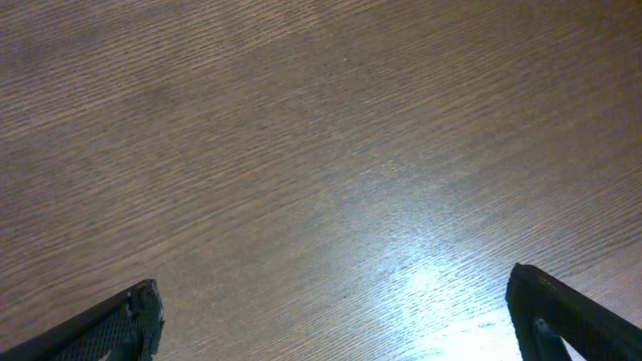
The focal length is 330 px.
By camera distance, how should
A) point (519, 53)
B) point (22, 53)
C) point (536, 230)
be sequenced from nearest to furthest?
point (22, 53), point (519, 53), point (536, 230)

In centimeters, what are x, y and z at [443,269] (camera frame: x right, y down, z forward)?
(10.0, 7.2, 25.8)

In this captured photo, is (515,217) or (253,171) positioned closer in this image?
(253,171)

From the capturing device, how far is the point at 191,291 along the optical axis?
21.8 cm

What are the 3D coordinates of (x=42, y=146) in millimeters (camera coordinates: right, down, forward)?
(-163, -19, 191)

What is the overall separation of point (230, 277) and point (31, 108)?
15.6cm

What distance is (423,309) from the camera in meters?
0.258

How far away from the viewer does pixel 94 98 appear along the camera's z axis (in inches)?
7.63

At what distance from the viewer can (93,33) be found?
0.624 feet

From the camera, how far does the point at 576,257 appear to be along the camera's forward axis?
0.939 ft

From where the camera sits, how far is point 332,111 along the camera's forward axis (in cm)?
22.5

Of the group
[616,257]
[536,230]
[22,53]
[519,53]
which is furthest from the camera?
[616,257]

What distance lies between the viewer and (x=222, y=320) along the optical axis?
8.86 inches

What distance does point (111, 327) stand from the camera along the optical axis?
0.230 ft

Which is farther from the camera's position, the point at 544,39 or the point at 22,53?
the point at 544,39

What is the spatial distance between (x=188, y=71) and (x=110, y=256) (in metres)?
0.127

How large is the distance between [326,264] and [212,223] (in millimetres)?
86

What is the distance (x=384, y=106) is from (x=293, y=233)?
111 mm

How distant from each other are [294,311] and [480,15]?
25.9 centimetres

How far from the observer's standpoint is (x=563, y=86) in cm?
26.3

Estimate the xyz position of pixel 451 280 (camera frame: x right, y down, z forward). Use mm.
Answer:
(108, 81, 261)

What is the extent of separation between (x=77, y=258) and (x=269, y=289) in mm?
123

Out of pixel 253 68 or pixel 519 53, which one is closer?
pixel 253 68
